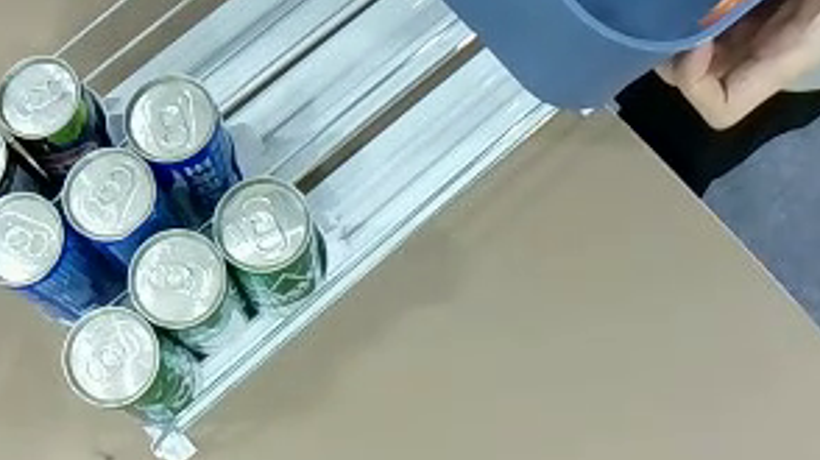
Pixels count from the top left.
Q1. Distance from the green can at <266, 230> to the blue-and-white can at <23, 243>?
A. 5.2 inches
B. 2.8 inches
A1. A. 5.2 inches

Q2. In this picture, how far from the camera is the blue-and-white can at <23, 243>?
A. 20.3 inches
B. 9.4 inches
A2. A. 20.3 inches

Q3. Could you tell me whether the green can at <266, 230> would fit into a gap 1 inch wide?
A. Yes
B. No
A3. B. No

